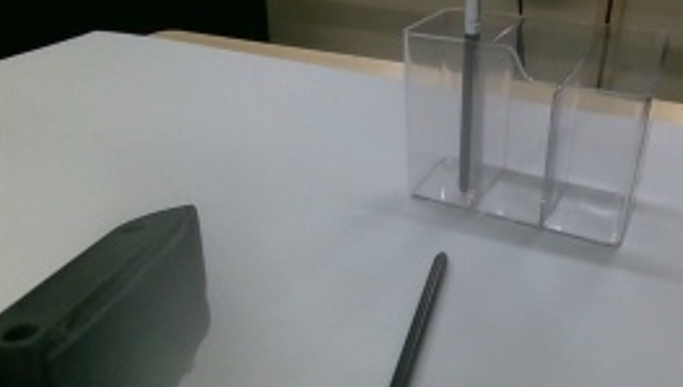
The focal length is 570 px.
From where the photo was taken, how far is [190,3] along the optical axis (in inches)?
53.64

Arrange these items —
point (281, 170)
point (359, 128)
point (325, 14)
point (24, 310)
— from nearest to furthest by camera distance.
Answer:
1. point (24, 310)
2. point (281, 170)
3. point (359, 128)
4. point (325, 14)

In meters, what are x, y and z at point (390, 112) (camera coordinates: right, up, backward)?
(0.041, 0.065, -0.455)

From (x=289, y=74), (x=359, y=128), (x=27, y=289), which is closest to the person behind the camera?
(x=27, y=289)

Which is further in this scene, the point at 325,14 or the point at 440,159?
the point at 325,14

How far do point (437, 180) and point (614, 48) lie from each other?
0.121 metres

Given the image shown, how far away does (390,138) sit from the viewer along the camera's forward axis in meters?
0.414

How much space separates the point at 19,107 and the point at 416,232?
0.385m

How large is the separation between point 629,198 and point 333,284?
153 mm

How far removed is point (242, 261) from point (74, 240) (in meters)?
0.101

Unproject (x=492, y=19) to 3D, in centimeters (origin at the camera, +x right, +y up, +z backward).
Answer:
(8.7, 10.0, -31.5)

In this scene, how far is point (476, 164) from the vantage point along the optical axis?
305mm

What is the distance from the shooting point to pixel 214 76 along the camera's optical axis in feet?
1.831

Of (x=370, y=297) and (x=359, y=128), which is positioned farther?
(x=359, y=128)

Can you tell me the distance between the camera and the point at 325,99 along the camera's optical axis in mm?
489

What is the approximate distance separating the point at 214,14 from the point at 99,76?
0.908 metres

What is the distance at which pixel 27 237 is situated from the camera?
0.339m

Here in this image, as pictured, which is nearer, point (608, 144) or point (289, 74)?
point (608, 144)

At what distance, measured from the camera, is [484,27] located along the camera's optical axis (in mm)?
313

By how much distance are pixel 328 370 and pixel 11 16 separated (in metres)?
1.065

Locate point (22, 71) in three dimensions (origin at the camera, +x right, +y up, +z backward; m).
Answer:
(-0.315, 0.122, -0.609)

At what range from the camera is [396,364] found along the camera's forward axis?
0.231 meters

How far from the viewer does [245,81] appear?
0.539 meters
